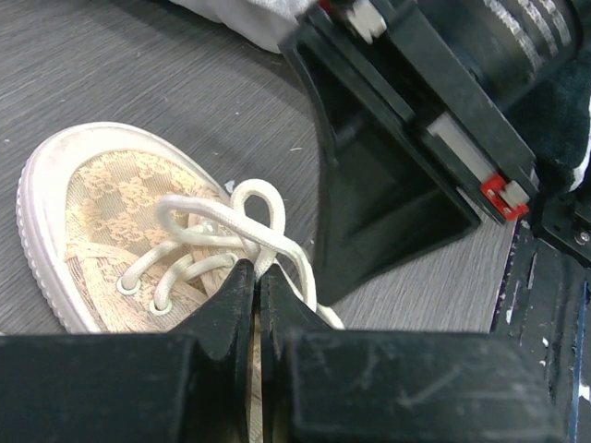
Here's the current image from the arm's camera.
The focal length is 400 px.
* **farther item, point (212, 142) vs point (67, 220):** Point (212, 142)
* **distance between point (482, 312) and point (461, 292):** 0.02 m
* **distance point (382, 343) to point (534, 62):** 0.13 m
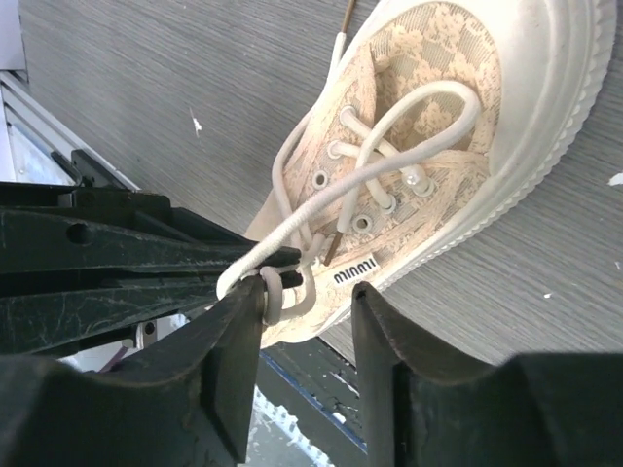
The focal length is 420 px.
* **farther item, point (615, 193) vs point (387, 290):** Point (387, 290)
* **distance between point (135, 20) and point (615, 193):** 0.35 m
* **distance point (387, 290) to point (58, 276):** 0.18 m
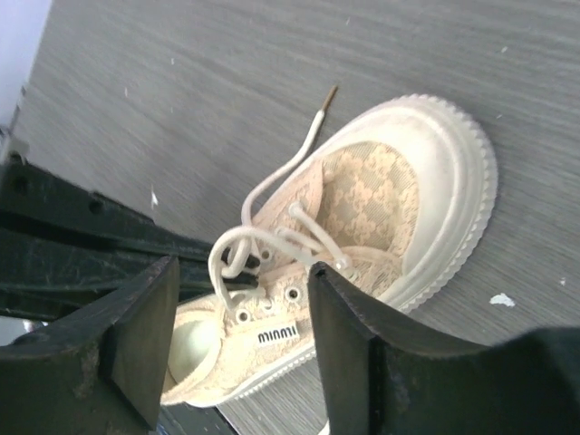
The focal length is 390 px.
* **farther item, point (420, 314) vs point (246, 166):** Point (246, 166)
* **distance between point (75, 332) and point (420, 314):** 0.20 m
* **distance point (321, 252) to point (246, 166):** 0.12 m
